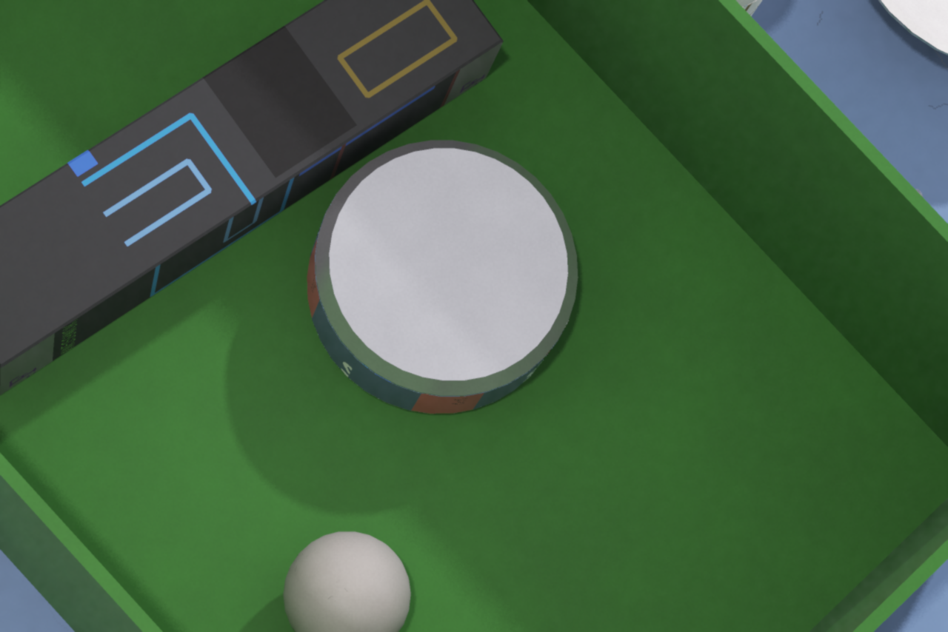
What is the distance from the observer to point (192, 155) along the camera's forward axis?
95.7 cm

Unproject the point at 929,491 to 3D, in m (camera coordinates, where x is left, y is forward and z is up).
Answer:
(-0.151, 1.008, -0.059)

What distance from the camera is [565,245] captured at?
38.30 inches

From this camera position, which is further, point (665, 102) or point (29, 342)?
point (665, 102)

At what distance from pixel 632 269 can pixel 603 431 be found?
5.7 centimetres

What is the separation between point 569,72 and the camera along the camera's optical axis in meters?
1.025

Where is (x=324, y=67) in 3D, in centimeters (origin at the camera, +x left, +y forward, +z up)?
(4.8, 97.0, 8.0)

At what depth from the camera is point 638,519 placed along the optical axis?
38.99 inches

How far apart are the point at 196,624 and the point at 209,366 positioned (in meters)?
0.084

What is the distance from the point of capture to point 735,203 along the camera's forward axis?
39.77 inches

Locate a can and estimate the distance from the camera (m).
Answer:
(441, 277), 0.964 m

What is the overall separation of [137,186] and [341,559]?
134 millimetres

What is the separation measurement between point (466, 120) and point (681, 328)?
0.100 metres

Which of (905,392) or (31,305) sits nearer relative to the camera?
(31,305)

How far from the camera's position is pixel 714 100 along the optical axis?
0.966 m

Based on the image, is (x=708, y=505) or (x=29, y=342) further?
(x=708, y=505)

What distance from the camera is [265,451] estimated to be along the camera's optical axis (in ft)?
3.205

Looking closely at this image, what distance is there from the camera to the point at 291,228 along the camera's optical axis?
0.997 metres
